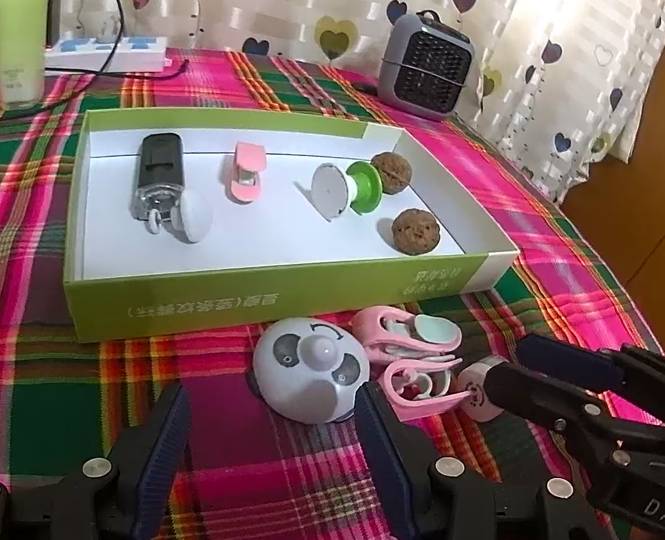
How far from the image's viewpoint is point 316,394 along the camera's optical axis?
0.447ft

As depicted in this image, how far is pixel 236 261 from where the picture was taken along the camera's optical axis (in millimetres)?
187

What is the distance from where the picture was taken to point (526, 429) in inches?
6.91

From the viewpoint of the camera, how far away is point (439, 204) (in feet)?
0.929

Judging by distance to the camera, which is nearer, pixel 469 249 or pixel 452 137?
pixel 469 249

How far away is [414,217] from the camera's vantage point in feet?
0.760

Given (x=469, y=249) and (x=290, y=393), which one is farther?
(x=469, y=249)

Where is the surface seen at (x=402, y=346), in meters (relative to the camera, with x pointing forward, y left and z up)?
(0.163, -0.031, -0.032)

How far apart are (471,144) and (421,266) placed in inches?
14.65

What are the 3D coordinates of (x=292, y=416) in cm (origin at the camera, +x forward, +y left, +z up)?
(13.7, 1.4, -5.4)

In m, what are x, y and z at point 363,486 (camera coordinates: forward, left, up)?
(0.130, -0.014, -0.080)

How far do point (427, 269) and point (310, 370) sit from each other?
0.083 metres

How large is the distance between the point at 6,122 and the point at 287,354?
0.982 feet

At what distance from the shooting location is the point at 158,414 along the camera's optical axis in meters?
0.090

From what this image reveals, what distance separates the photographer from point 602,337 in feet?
0.877

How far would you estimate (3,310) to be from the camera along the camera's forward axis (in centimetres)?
12.1

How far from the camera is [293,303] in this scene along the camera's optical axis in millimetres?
164

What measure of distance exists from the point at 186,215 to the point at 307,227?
0.075 m

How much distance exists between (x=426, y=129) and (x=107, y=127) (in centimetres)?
37.4

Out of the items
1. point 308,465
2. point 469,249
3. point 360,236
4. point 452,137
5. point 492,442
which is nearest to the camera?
point 308,465

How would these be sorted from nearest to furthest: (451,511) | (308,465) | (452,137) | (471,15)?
1. (451,511)
2. (308,465)
3. (452,137)
4. (471,15)

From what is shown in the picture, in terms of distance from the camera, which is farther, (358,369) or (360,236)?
(360,236)

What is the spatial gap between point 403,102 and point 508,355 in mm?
370
